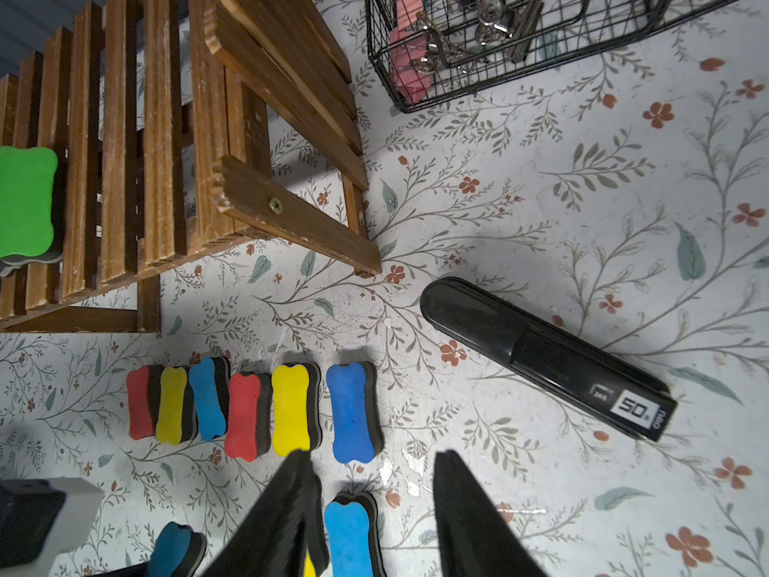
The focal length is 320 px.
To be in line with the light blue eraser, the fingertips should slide 0.022 m left.
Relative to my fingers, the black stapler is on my right.
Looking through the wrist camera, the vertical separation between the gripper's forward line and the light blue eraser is 0.185 m down.
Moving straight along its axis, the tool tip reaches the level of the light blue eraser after 0.076 m.
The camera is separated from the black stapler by 0.185 m.
